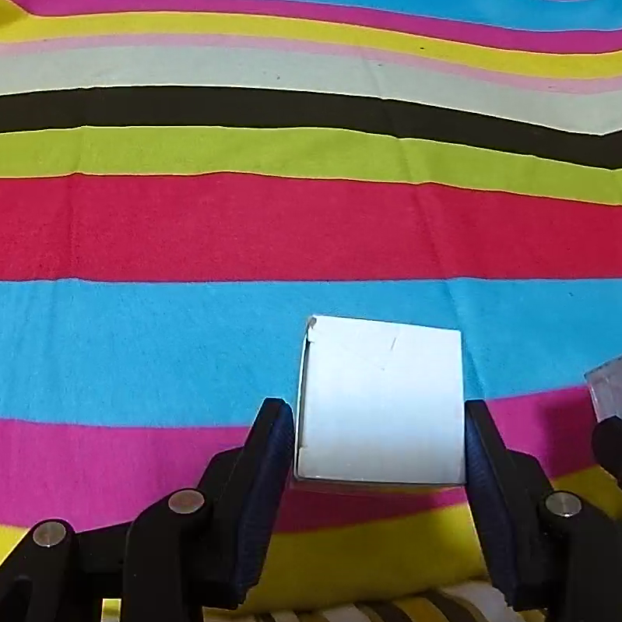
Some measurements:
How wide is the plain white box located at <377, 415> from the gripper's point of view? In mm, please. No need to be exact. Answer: 39mm
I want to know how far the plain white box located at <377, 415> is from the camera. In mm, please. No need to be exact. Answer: 105mm
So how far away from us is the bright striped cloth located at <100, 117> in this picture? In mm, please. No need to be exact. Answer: 237mm
